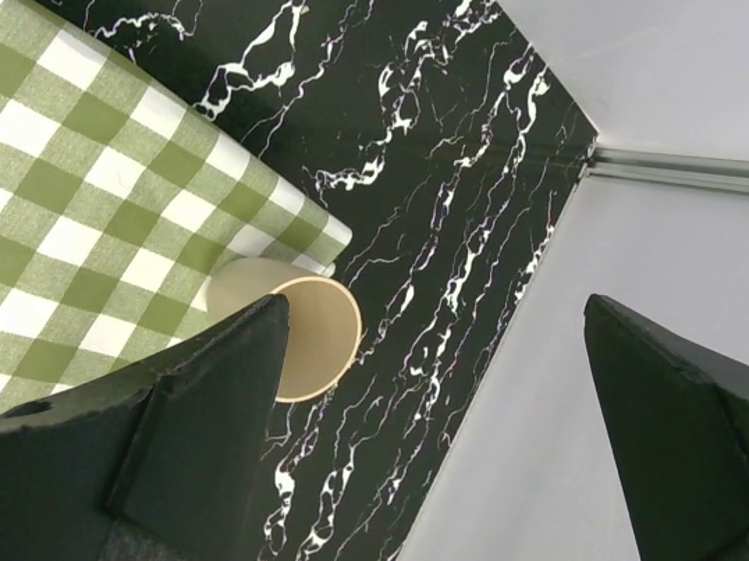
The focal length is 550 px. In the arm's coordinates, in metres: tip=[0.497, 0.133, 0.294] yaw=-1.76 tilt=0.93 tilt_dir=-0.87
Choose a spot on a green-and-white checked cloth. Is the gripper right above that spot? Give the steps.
Green-and-white checked cloth: at (123, 198)
Going straight down, the gripper lands at: (170, 202)
Gap right in the image: about -0.027 m
Gap up in the image: about 0.005 m
Image right, in the arm's axes = (cos(yaw), sin(yaw)) = (cos(-1.76), sin(-1.76)) = (-0.188, -0.982)
Image up, in the arm's axes = (-sin(yaw), cos(yaw)) = (0.982, -0.188)
Move = gap right * image right + gap up * image up = -0.027 * (-0.188, -0.982) + 0.005 * (0.982, -0.188) = (0.010, 0.026) m
New position = tip + move = (0.497, 0.133) + (0.010, 0.026) = (0.507, 0.159) m
Distance to move = sqrt(0.010^2 + 0.026^2) = 0.028 m
Lined up (within 0.02 m)? 0.028 >= 0.02, so no
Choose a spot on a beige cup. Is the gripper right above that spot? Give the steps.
Beige cup: at (325, 313)
Going straight down, the gripper lands at: (170, 202)
Gap right in the image: about 0.071 m
Gap up in the image: about -0.075 m
Image right, in the arm's axes = (cos(yaw), sin(yaw)) = (cos(-1.76), sin(-1.76)) = (-0.188, -0.982)
Image up, in the arm's axes = (-sin(yaw), cos(yaw)) = (0.982, -0.188)
Move = gap right * image right + gap up * image up = 0.071 * (-0.188, -0.982) + (-0.075) * (0.982, -0.188) = (-0.087, -0.056) m
New position = tip + move = (0.497, 0.133) + (-0.087, -0.056) = (0.410, 0.077) m
Distance to move = sqrt((-0.087)^2 + (-0.056)^2) = 0.103 m
Lined up (within 0.02 m)? 0.103 >= 0.02, so no
